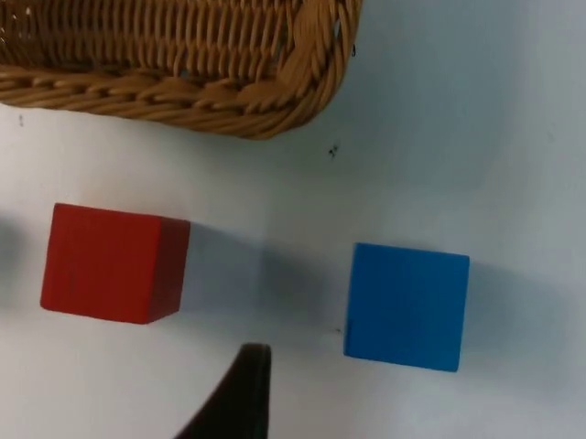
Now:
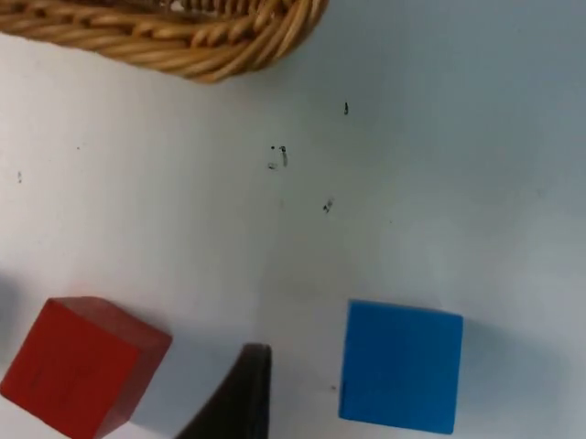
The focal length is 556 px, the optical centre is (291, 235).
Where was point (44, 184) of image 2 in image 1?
[42, 124]
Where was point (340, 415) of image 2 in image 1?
[345, 352]
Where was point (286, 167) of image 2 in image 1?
hidden
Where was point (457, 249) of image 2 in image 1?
[464, 190]
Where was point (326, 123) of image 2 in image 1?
hidden
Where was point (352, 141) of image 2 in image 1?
[359, 78]
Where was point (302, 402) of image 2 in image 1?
[307, 342]
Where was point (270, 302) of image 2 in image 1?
[274, 244]
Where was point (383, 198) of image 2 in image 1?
[389, 138]
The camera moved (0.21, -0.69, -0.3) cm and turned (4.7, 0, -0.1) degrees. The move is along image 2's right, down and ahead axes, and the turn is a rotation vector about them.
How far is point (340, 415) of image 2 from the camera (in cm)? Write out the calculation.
Same point in image 1: (345, 352)
Lens distortion: small
Corrected for the turn = (345, 352) rotated by (-4.7, 0, 0.1) degrees = (346, 401)
Disparity in y = 401 − 415 = -14 px
Pixels from centre = 401 − 235 = 166 px
Depth = (focal length × move down − pixels from centre × move ahead) / disparity = (556 × (-0.69) − 166 × (-0.3)) / (-14) = (-383.64 − (-49.8)) / (-14) = -333.84 / (-14) = 23.8 cm
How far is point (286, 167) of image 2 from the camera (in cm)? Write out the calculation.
Same point in image 1: hidden, so can't triangulate
Depth ≈ 29.8 cm
